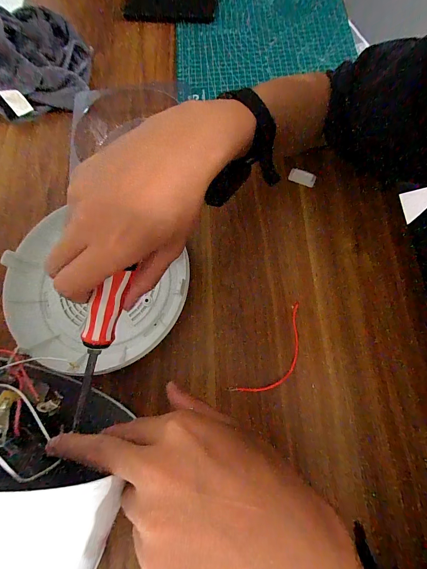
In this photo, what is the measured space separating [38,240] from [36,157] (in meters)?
0.17

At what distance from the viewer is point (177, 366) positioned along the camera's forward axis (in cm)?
31.1

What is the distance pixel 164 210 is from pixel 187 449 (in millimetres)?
147

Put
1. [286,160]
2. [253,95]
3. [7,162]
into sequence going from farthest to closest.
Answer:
[7,162] > [286,160] > [253,95]

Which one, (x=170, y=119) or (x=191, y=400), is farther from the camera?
(x=191, y=400)

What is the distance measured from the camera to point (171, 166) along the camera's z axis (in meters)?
0.17

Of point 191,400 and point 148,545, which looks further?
point 191,400

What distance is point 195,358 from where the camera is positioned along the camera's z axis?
31.4 cm

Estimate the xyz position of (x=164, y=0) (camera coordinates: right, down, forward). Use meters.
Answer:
(-0.091, -0.531, 0.461)

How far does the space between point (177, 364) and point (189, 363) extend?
14 mm

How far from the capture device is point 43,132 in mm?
410

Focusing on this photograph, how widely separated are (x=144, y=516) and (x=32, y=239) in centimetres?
30.6

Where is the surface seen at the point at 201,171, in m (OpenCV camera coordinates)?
(-0.008, -0.079, 0.180)

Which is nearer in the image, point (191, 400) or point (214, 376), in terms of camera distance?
point (191, 400)

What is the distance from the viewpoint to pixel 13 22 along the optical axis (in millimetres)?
408

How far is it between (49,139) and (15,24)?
0.658ft

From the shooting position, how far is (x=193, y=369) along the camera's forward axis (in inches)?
12.22

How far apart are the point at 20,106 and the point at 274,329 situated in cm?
50.1

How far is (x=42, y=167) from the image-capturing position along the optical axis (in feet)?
1.33

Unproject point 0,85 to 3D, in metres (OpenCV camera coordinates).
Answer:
(-0.324, -0.304, 0.398)

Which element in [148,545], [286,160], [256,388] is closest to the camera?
[148,545]

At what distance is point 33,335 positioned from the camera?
12.55 inches

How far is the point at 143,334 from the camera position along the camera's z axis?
32.2 centimetres
